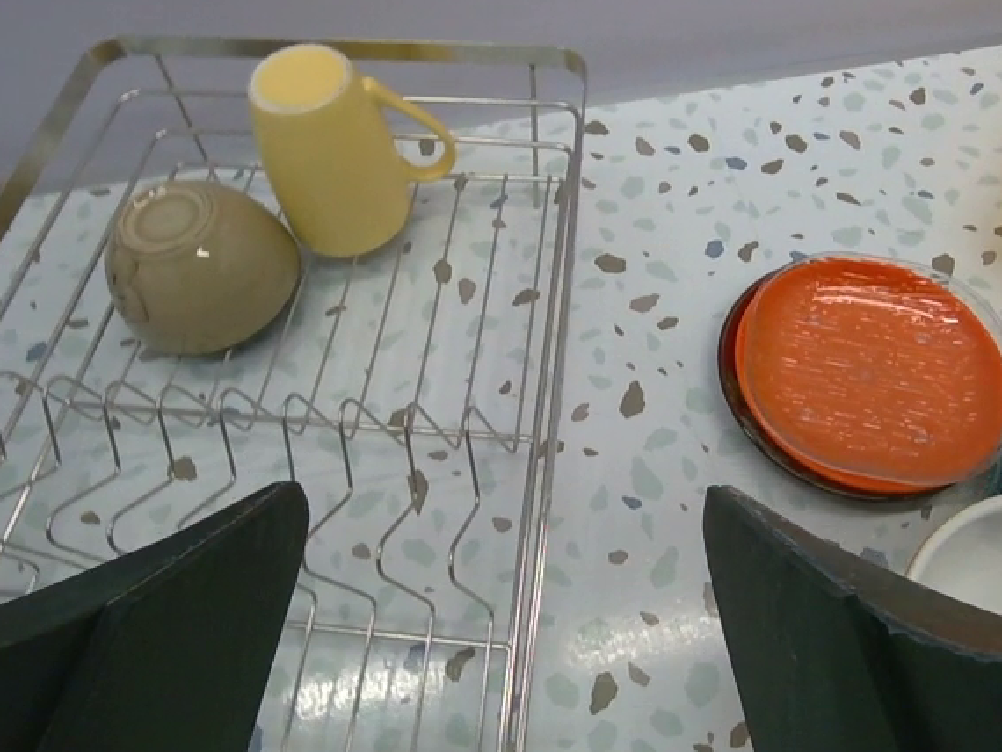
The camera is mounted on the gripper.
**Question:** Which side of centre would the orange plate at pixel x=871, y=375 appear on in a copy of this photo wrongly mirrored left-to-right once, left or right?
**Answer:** Left

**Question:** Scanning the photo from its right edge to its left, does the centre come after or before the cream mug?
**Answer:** Before

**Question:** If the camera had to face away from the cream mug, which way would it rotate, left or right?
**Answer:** Right

